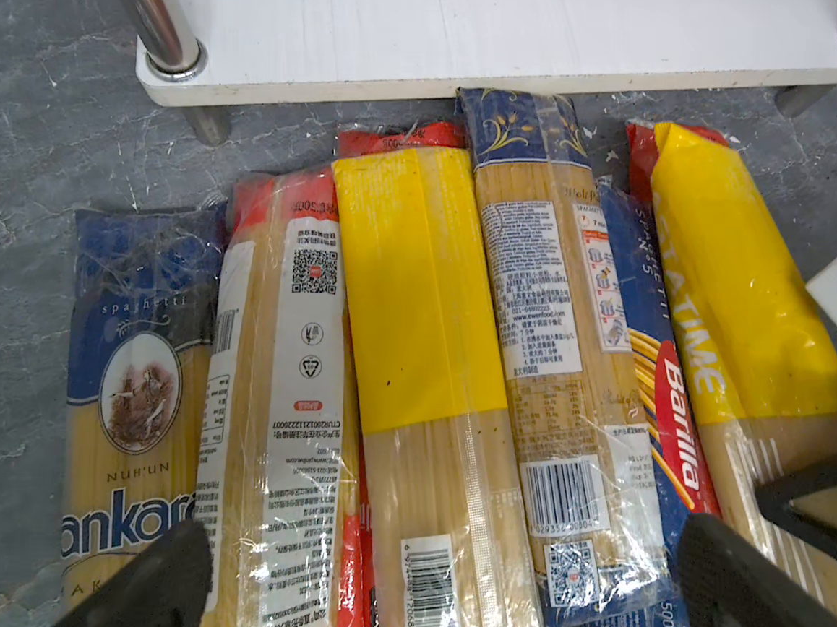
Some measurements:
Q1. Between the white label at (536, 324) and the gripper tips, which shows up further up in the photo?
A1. the white label at (536, 324)

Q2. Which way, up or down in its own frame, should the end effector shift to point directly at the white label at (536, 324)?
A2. down

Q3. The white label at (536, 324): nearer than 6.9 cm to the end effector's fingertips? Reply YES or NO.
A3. NO

